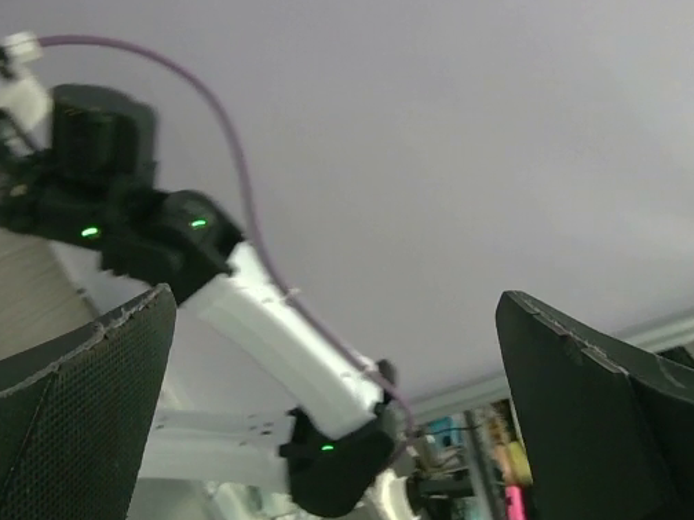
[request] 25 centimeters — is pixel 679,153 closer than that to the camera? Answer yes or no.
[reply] no
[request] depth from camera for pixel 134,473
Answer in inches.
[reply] Estimated at 4.9 inches.
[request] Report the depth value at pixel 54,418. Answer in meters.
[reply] About 0.090 meters from the camera.
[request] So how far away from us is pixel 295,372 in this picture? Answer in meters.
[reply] I'd estimate 0.432 meters.
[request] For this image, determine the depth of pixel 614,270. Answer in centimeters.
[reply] It's about 69.2 centimeters away.
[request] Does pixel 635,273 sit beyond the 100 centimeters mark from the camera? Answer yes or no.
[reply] no
